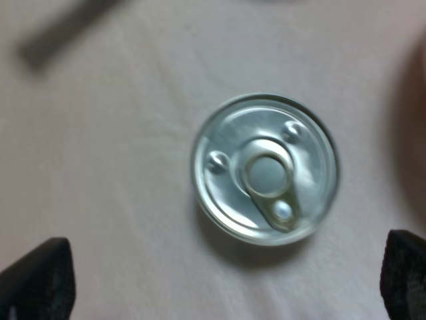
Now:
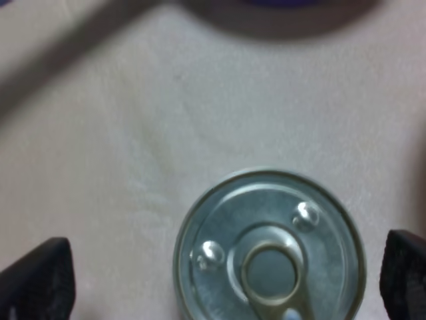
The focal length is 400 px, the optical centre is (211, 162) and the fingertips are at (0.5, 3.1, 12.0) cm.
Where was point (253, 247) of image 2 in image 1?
[251, 155]
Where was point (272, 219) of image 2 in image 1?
[266, 134]
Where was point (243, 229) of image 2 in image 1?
[243, 142]
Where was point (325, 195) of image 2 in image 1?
[309, 115]
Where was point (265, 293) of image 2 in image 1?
[261, 189]
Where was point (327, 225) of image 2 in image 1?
[311, 138]
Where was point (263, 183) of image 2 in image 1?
[259, 105]
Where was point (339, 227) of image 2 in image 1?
[320, 139]
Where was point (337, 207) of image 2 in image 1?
[318, 124]
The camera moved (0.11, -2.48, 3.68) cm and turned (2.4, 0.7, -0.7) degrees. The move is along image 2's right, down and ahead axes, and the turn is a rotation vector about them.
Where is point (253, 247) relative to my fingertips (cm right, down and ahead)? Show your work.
In image 1: (251, 155)
Lens distortion: small
Corrected for the turn = (251, 155) rotated by (-2.4, -0.7, 0.7) degrees = (246, 172)
Parallax in y = 172 - 247 = -75 px
Pixels from centre = 172 - 162 = 10 px
Depth = (focal length × move down - pixels from centre × move ahead) / parallax = (400 × (-2.48) - 10 × 3.68) / (-75) = (-992 - 36.8) / (-75) = -1028.8 / (-75) = 13.7 cm
Right of the camera = (x - centre x) × depth / focal length = (253 - 211) × 13.7 / 400 = 1.4 cm
Down from the camera = (y - centre y) × depth / focal length = (247 - 162) × 13.7 / 400 = 2.9 cm
From the fingertips = (right, down, depth) - fingertips = (1.4, 2.9, 13.7) - (0.5, 3.1, 12.0) = (0.9, -0.2, 1.7) cm
Between the fingers? no
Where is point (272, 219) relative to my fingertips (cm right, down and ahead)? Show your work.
In image 1: (266, 134)
Lens distortion: small
Corrected for the turn = (266, 134) rotated by (-2.4, -0.7, 0.7) degrees = (261, 151)
Parallax in y = 151 - 219 = -68 px
Pixels from centre = 151 - 162 = -11 px
Depth = (focal length × move down - pixels from centre × move ahead) / parallax = (400 × (-2.48) - (-11) × 3.68) / (-68) = (-992 - (-40.48)) / (-68) = -951.52 / (-68) = 14.0 cm
Right of the camera = (x - centre x) × depth / focal length = (272 - 211) × 14.0 / 400 = 2.1 cm
Down from the camera = (y - centre y) × depth / focal length = (219 - 162) × 14.0 / 400 = 2.0 cm
From the fingertips = (right, down, depth) - fingertips = (2.1, 2.0, 14.0) - (0.5, 3.1, 12.0) = (1.6, -1.1, 2.0) cm
Between the fingers? no
